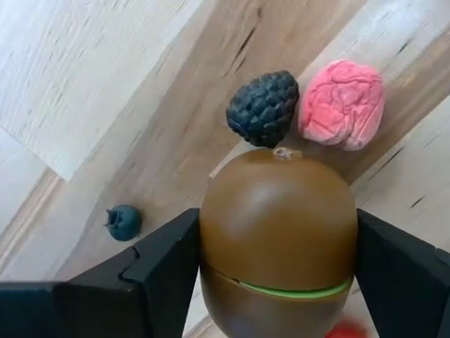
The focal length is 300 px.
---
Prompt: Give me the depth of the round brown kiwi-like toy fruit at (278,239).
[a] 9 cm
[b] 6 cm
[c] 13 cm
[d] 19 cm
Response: a

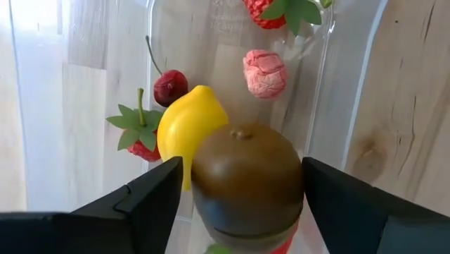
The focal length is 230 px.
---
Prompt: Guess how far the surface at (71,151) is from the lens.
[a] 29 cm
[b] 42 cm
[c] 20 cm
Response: c

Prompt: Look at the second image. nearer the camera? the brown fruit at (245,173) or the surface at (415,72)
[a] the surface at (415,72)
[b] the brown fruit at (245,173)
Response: b

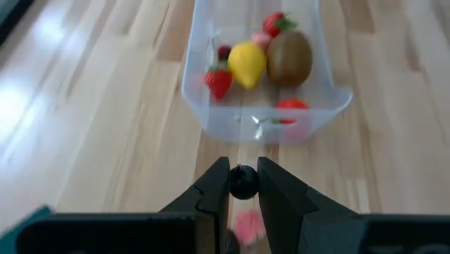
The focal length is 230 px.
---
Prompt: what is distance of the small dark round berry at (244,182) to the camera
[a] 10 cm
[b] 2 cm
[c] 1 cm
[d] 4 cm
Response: a

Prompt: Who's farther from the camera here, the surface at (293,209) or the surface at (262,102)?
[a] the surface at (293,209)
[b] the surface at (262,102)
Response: b

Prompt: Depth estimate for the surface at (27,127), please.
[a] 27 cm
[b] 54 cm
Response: a

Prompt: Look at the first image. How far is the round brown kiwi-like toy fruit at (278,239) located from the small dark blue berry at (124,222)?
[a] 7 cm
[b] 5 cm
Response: a

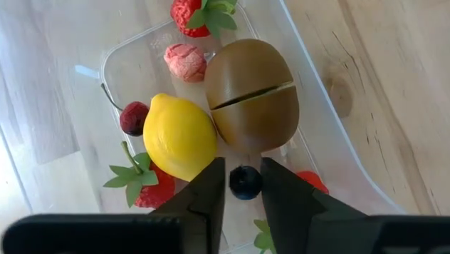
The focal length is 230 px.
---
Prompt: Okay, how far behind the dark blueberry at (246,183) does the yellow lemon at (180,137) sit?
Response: 3 cm.

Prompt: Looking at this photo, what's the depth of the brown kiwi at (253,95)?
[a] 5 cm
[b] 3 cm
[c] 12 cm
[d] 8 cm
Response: c

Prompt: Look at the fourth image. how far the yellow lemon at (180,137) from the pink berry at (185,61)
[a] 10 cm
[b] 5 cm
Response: b

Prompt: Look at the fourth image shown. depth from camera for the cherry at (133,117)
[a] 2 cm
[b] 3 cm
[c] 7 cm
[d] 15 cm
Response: d

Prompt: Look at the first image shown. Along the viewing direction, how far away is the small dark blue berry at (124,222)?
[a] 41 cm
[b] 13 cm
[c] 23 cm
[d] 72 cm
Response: b

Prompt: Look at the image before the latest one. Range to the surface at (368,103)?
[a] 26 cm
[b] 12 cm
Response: a

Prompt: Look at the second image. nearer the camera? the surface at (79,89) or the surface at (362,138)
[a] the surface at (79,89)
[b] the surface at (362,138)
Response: b

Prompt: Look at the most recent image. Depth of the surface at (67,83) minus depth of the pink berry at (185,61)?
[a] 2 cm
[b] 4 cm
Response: b

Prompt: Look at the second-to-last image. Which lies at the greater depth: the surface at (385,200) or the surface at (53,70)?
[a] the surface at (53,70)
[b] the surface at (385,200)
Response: a

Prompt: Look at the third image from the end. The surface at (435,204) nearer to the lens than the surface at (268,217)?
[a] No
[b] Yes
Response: a

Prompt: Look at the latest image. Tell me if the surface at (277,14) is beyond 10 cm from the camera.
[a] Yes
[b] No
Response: a

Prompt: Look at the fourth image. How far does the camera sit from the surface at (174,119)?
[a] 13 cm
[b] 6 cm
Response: a

